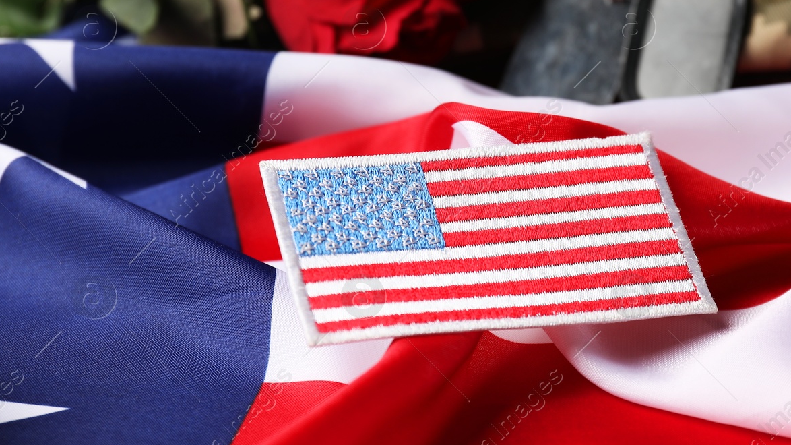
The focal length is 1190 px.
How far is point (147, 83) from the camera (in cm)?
26.2
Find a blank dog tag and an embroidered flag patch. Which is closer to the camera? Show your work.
Blank dog tag: pixel (685, 27), depth ≈ 29.0 cm
Embroidered flag patch: pixel (482, 239), depth ≈ 21.4 cm
Depths: 21.4 < 29.0
Answer: embroidered flag patch
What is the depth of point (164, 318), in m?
0.220
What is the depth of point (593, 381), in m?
0.217
